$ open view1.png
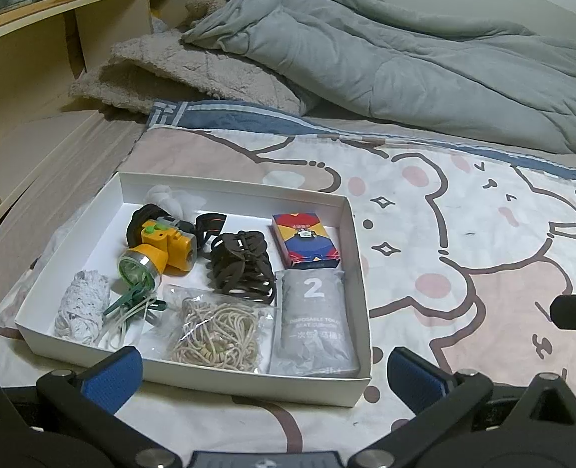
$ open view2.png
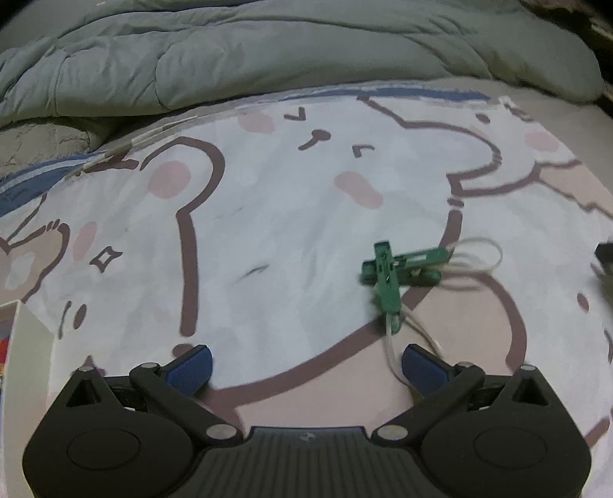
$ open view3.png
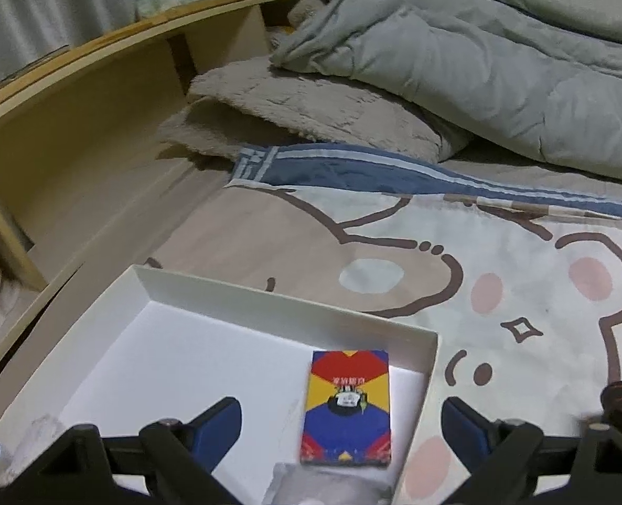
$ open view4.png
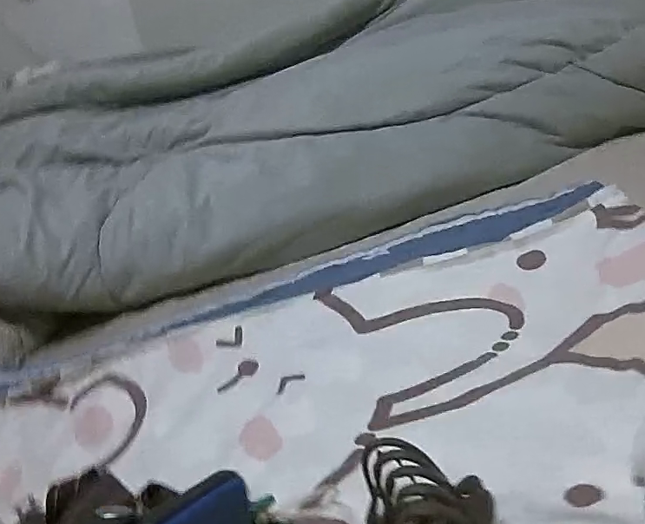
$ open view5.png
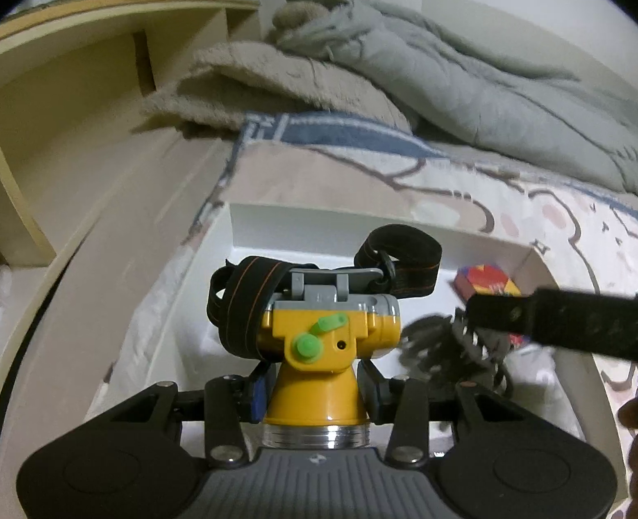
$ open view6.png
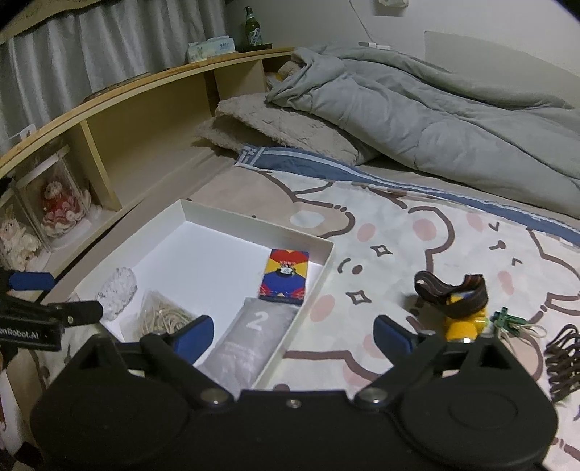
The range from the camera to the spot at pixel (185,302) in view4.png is 755 millimetres.
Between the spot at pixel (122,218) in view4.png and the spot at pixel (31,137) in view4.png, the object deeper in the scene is the spot at pixel (31,137) in view4.png.
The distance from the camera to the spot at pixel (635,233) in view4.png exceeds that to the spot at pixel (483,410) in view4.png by 88 millimetres.
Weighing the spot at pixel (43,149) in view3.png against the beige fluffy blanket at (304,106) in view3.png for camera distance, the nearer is the beige fluffy blanket at (304,106) in view3.png.
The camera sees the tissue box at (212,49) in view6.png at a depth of 759 millimetres.
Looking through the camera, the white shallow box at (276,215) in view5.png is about 269 millimetres away.
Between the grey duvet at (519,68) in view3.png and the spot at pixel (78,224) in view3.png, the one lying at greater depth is the spot at pixel (78,224) in view3.png.
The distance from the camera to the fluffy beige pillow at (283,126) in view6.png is 633 millimetres.
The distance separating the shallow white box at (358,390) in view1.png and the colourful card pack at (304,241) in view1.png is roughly 205 millimetres.
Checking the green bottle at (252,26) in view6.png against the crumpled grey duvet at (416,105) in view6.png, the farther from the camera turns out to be the green bottle.
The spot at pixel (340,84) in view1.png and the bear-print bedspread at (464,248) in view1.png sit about 453 millimetres from each other.
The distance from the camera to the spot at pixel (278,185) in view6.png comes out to 583 millimetres.
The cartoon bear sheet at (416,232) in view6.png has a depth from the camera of 433 millimetres.
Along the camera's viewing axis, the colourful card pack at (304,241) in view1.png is 448 millimetres out.
